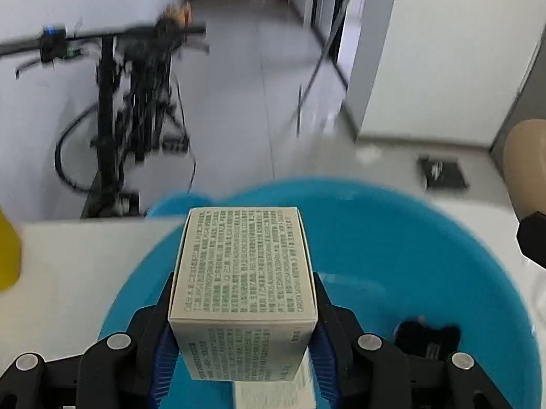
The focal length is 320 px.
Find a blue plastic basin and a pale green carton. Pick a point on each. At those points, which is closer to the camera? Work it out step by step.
Blue plastic basin: at (479, 263), depth ≈ 22.3 cm
Pale green carton: at (245, 268), depth ≈ 9.8 cm
Compare the depths: 9.8 < 22.3
Closer to the camera: pale green carton
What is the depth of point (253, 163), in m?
1.496
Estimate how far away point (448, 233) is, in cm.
24.2
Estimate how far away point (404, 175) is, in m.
1.472
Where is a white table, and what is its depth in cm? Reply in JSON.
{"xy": [78, 242], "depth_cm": 33.7}
